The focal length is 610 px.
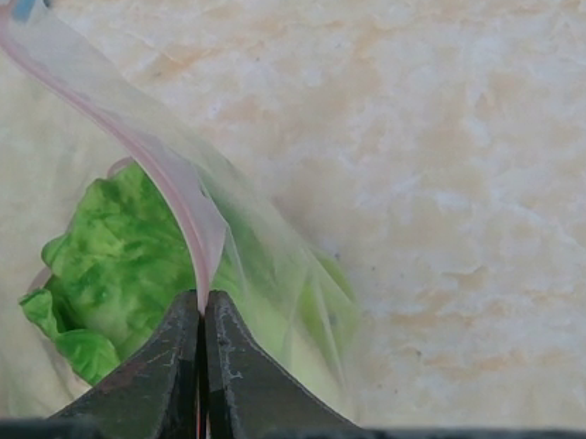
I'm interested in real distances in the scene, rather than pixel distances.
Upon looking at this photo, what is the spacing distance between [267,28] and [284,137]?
4.14 inches

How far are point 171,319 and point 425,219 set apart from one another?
0.337 metres

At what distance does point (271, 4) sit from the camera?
518 mm

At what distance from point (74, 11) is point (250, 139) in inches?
9.06

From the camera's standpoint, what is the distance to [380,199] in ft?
1.455

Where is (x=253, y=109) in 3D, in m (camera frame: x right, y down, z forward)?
(-0.032, -0.087, 0.484)

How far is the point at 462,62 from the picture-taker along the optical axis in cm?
47.2

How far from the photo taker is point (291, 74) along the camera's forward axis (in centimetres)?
49.1

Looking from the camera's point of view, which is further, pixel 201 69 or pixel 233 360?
pixel 201 69

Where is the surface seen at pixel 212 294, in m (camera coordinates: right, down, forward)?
(-0.018, 0.017, 0.137)

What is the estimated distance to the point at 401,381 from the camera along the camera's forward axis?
0.398 m

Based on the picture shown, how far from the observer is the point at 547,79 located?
45.8cm

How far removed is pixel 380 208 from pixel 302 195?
2.22 inches

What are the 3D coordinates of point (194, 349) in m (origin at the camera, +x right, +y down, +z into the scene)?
(-0.017, 0.023, 0.105)

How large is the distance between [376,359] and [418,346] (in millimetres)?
28

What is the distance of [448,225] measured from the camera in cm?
43.0

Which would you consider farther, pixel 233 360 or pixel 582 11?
pixel 582 11

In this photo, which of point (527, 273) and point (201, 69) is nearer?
point (527, 273)

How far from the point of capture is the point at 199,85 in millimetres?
500

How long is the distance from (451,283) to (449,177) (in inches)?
2.99

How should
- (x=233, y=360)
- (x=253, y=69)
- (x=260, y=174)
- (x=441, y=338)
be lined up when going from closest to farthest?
1. (x=233, y=360)
2. (x=441, y=338)
3. (x=260, y=174)
4. (x=253, y=69)

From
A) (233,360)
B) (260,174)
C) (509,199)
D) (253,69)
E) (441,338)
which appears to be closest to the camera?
(233,360)

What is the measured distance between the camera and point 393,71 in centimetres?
47.8
